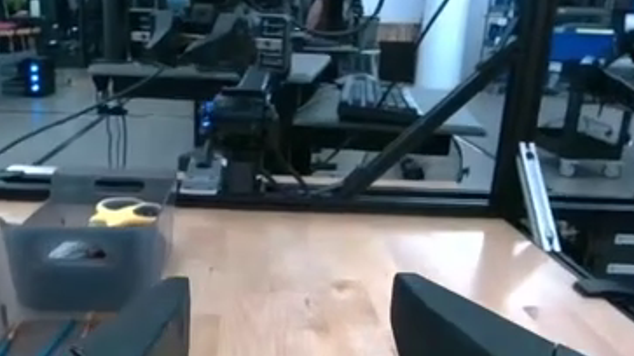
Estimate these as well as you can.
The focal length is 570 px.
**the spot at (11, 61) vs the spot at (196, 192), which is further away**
spot at (11, 61)

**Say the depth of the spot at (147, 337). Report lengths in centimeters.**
7.5

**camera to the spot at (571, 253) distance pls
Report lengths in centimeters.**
83.1

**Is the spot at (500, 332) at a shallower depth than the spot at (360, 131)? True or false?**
True.

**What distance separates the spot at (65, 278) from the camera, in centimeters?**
44.2

